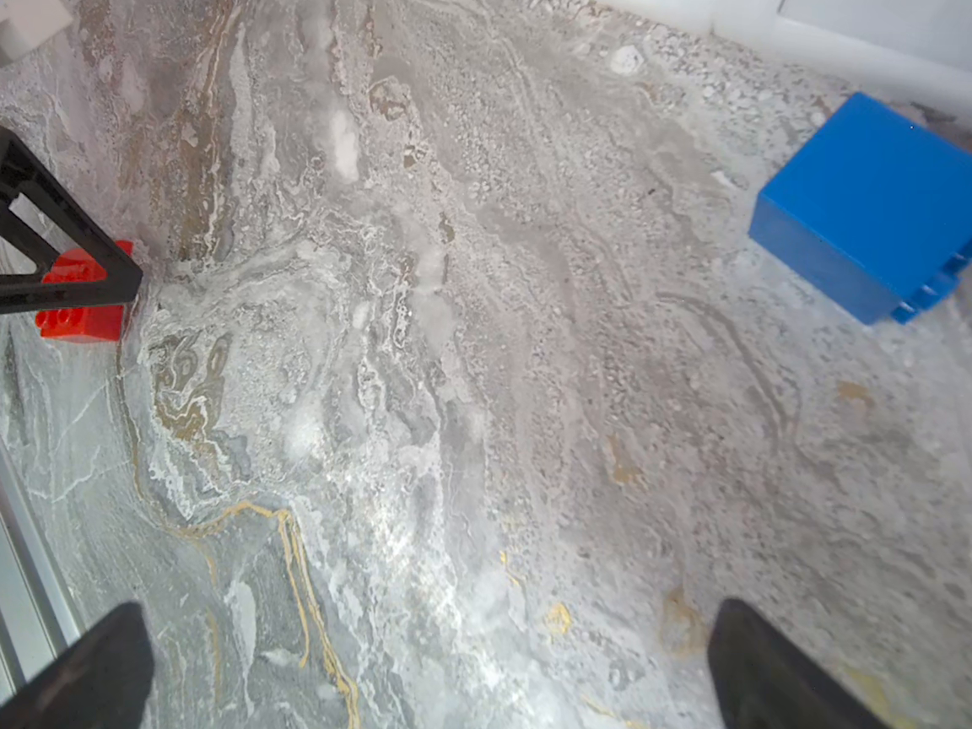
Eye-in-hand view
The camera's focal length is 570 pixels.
**Based on this photo, does the red lego near (62, 327) appear right of the end effector?**
No.

**Keeping the camera still, which direction would the blue lego near (878, 214) have to move to be centred left-to-right in the image? Answer left or right.**
Left.

**The red lego near (62, 327) doesn't move, so does the blue lego near (878, 214) have to travel farther from the camera or closer to the camera to get to it?**
Farther.

**To be placed on the red lego near (62, 327), does the blue lego near (878, 214) have to go down or up in the frame?**
Down.

